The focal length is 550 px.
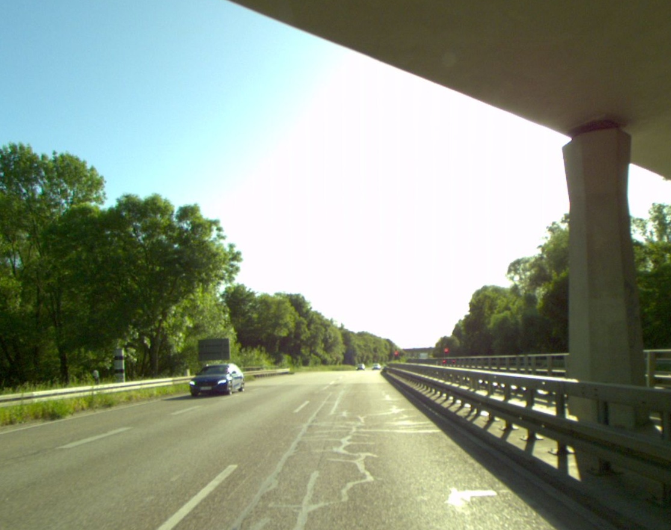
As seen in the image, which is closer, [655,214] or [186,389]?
[186,389]

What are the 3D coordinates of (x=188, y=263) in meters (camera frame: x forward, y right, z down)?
(34.75, -9.11, 0.09)

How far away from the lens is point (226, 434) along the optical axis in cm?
1188

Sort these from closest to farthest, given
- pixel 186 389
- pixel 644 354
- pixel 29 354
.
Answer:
pixel 644 354, pixel 186 389, pixel 29 354

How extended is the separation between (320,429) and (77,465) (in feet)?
17.2

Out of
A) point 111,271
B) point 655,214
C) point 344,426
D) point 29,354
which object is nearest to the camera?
point 344,426

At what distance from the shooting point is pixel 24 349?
176ft

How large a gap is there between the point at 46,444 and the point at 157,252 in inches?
908

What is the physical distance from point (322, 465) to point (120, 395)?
49.7ft

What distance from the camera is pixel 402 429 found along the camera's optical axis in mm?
11746

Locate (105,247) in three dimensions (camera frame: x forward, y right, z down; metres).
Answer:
(33.33, -13.51, -0.79)

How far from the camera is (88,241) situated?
33281 millimetres

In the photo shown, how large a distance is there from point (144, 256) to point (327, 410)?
25.9 m

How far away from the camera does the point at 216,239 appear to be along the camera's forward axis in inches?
1426

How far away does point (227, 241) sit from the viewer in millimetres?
36804

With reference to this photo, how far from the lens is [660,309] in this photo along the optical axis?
36.8 m

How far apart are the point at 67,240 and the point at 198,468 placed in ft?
97.3

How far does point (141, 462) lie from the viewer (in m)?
8.78

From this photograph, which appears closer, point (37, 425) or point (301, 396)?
point (37, 425)

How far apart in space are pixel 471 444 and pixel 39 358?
52.6 m

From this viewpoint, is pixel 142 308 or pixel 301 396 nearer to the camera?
pixel 301 396

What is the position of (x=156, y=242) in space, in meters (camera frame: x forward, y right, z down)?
(35.64, -11.22, -1.19)

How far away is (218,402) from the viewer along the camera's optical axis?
20.7m
